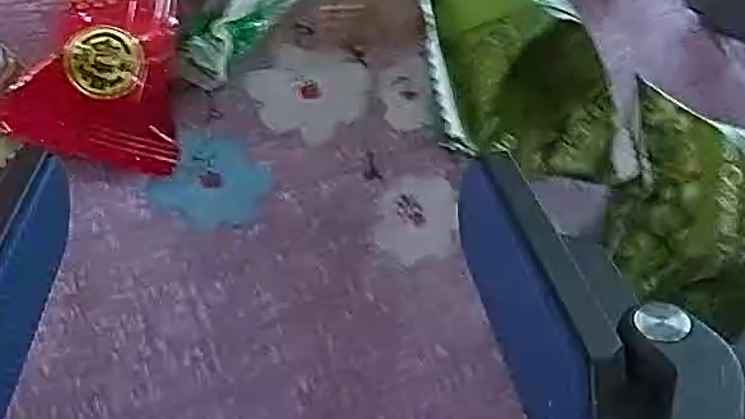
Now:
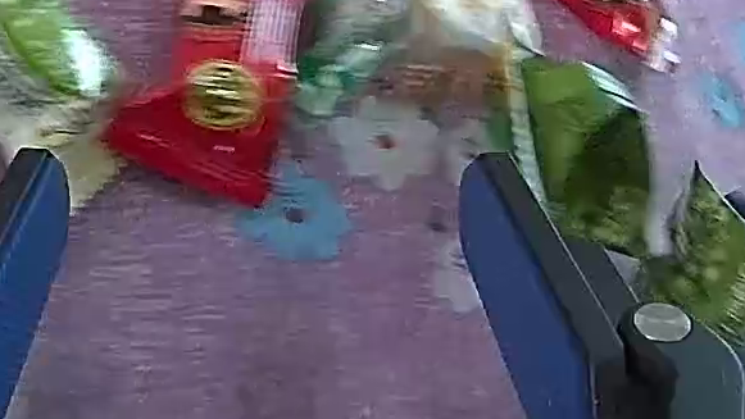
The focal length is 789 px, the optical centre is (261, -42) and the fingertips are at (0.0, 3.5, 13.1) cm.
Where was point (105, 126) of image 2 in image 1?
out of view
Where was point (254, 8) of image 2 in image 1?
out of view
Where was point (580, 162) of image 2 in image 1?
[512, 86]
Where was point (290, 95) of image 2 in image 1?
[180, 53]
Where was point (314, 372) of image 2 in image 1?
[244, 345]
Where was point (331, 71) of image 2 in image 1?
[223, 22]
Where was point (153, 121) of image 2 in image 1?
[42, 98]
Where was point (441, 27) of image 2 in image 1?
out of view
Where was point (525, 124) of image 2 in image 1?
[437, 52]
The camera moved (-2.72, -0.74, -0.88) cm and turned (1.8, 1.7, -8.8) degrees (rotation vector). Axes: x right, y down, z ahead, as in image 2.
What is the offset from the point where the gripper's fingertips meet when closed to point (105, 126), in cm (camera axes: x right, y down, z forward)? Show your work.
In image 1: out of view, so can't triangulate
Estimated depth ≈ 13.9 cm
Right of the camera = (x - centre x) * depth / focal length = (105 - 261) * 13.9 / 789 = -2.7 cm
Down from the camera = (y - centre y) * depth / focal length = (126 - (-42)) * 13.9 / 789 = 3.0 cm
From the fingertips = (right, down, depth) - fingertips = (-2.7, 3.0, 13.9) - (0.0, 3.5, 13.1) = (-2.7, -0.5, 0.8) cm
Between the fingers? maybe
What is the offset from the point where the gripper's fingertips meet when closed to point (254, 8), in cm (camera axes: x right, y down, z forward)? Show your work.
In image 1: out of view, so can't triangulate
Estimated depth ≈ 15.8 cm
Right of the camera = (x - centre x) * depth / focal length = (254 - 261) * 15.8 / 789 = -0.1 cm
Down from the camera = (y - centre y) * depth / focal length = (8 - (-42)) * 15.8 / 789 = 1.0 cm
From the fingertips = (right, down, depth) - fingertips = (-0.1, 1.0, 15.8) - (0.0, 3.5, 13.1) = (-0.1, -2.5, 2.7) cm
Between the fingers? no
